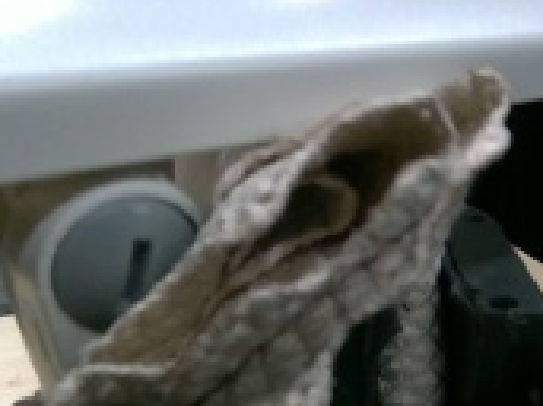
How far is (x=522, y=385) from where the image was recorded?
0.075 m

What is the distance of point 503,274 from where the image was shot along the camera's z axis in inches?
3.16

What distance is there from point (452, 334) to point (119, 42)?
1.98 inches

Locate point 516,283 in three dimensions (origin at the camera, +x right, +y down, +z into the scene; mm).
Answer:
(29, 9, 78)

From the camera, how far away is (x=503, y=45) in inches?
2.58

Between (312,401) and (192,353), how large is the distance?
0.011 m

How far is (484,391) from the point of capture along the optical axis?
0.245 ft

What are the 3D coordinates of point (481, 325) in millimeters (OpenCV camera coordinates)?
(23, 13, 73)

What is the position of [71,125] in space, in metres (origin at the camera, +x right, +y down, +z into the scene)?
(-0.013, -0.005, 0.047)

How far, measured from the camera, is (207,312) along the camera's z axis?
5.8cm

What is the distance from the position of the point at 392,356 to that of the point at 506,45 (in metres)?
0.037

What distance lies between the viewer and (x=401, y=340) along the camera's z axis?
3.11 inches

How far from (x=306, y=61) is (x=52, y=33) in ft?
0.062

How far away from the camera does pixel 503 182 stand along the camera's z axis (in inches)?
61.47

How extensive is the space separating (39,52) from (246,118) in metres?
0.016

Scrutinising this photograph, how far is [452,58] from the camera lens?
0.063 meters

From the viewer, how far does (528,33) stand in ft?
0.221
